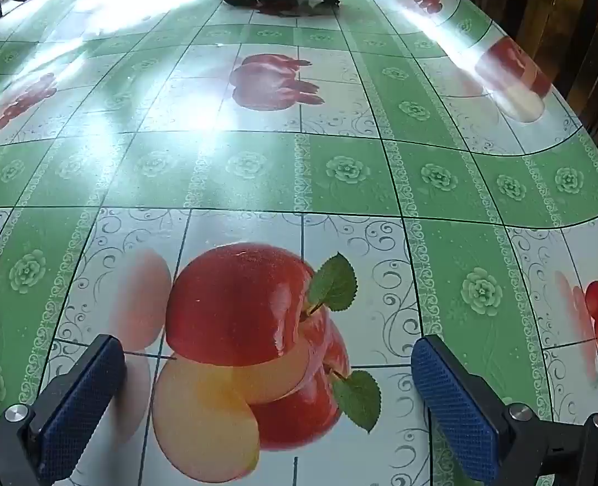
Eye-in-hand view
Is point (x=339, y=37) nearer the camera than point (x=207, y=270), or is it the reverse? Reply in plain English. -> Point (x=207, y=270) is nearer.
Tell which is farther away: point (x=400, y=366) or point (x=238, y=485). Reply in plain English. -> That's point (x=400, y=366).
Estimate the true distance between point (x=339, y=37) and point (x=400, y=366). Reply in plain English. -> Roughly 301 mm.
I'm wondering how far point (x=207, y=270) is from point (x=113, y=163). Reply in plain English. -> Around 89 mm.
I need to know which of point (x=58, y=89) and point (x=424, y=432) is farther from the camera. Reply in plain English. -> Looks like point (x=58, y=89).
Could you tell me how far apart point (x=424, y=432) and point (x=238, y=485) really are? Reply in plain English. -> Roughly 64 mm in a straight line.
How far from the camera would you say point (x=113, y=163) is? Reply in plain English. -> That's 161 mm.
